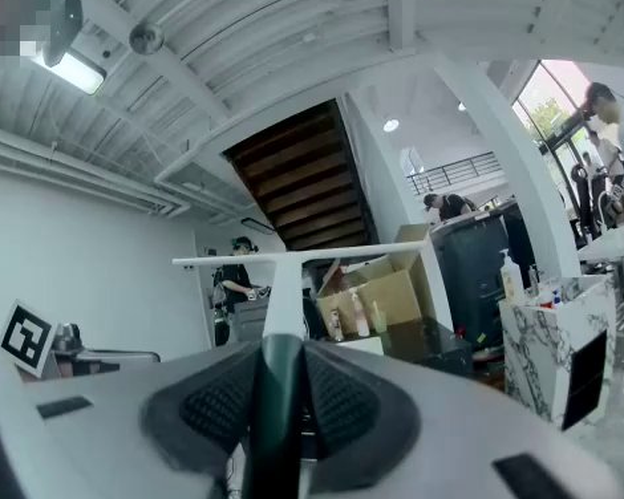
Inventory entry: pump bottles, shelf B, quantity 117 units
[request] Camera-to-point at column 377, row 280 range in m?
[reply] 1.07
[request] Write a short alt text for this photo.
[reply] A wide-angle gripper view of a white-walled workspace with people, a wooden staircase and a cardboard box.
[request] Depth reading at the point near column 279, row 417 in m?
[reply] 0.08
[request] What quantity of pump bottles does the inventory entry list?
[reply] 117 units
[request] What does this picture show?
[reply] It shows a bright indoor space seen from a gripper camera, with a T-shaped tool in front, bottles near a cardboard box, a marble-patterned stand, and several people in the background.
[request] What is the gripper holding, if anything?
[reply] A T-shaped tool with a dark green shaft
